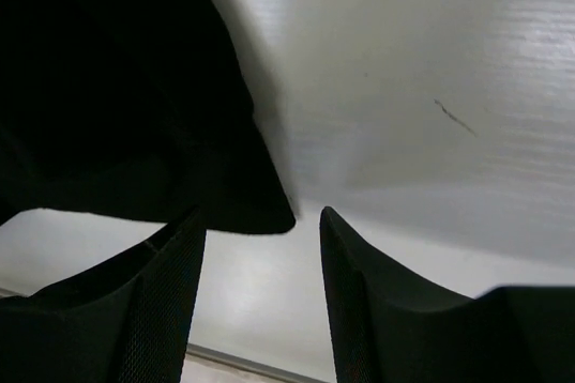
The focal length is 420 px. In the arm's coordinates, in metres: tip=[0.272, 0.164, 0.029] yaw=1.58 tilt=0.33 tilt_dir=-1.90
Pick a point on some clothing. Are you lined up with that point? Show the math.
Clothing: pixel (65, 66)
Spot straight below the gripper: (276, 180)
Error right in the image ≈ -0.059 m
Error up in the image ≈ 0.051 m
Image right, in the arm's axes = (cos(yaw), sin(yaw)) = (cos(1.58), sin(1.58)) = (-0.009, 1.000)
Image up, in the arm's axes = (-sin(yaw), cos(yaw)) = (-1.000, -0.009)
Move = error right · image right + error up · image up = -0.059 · (-0.009, 1.000) + 0.051 · (-1.000, -0.009) = (-0.050, -0.059) m
Goal = tip + move = (0.272, 0.164) + (-0.050, -0.059) = (0.222, 0.105) m
Distance to move = √((-0.050)² + (-0.059)²) = 0.077 m
Lined up (within 0.02 m)? 0.077 ≥ 0.02, so no
